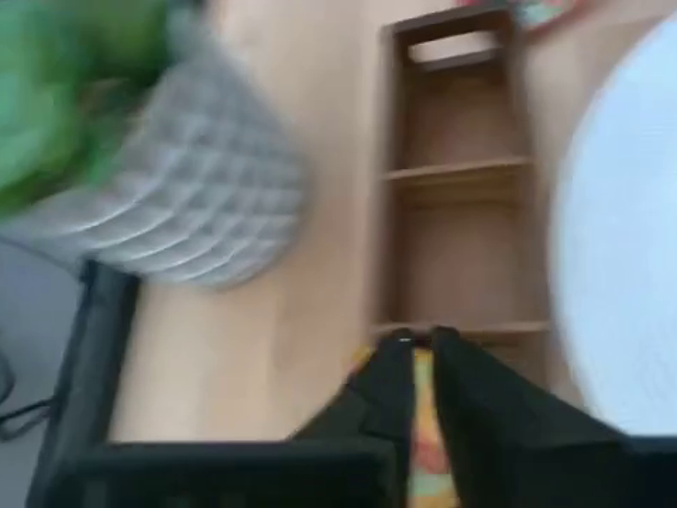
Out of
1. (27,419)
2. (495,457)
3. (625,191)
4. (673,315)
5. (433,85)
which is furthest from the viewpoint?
(27,419)

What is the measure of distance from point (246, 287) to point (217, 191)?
87 millimetres

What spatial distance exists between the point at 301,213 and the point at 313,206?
0.011 metres

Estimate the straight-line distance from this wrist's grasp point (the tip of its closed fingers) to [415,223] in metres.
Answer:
0.140

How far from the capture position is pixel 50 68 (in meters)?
0.178

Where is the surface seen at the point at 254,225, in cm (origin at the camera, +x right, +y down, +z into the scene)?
(-4.6, -1.6, 25.8)

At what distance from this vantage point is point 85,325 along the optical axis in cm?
32.6

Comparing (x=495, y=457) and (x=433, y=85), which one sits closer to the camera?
(x=495, y=457)

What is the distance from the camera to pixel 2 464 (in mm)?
1535

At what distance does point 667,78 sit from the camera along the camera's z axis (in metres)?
0.230

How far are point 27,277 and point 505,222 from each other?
6.570ft

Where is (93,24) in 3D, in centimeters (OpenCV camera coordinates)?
(-10.0, -9.4, 19.5)

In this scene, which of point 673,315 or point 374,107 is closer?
point 673,315

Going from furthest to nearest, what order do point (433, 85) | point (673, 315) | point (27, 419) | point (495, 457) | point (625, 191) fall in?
1. point (27, 419)
2. point (433, 85)
3. point (625, 191)
4. point (673, 315)
5. point (495, 457)

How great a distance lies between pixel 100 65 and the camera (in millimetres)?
197

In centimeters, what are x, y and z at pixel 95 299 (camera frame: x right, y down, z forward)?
(-16.7, 3.2, 32.7)

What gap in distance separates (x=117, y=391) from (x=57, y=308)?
5.264ft

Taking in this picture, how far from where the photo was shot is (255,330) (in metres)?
0.283

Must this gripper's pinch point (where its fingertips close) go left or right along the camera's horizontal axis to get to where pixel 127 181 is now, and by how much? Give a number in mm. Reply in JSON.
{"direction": "left", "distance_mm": 105}

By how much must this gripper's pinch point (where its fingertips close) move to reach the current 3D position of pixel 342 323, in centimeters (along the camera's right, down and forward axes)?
(-1.6, 2.0, 15.3)

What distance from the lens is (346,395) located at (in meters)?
0.070

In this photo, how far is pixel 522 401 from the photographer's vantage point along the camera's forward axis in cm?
6.5

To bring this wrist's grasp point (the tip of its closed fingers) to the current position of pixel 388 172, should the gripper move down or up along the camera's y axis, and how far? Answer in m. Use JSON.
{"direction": "up", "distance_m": 0.060}

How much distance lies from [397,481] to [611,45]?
29.1 cm

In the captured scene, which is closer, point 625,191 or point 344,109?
point 625,191

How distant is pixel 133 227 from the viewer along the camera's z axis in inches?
8.54

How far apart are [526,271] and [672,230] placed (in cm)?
7.0
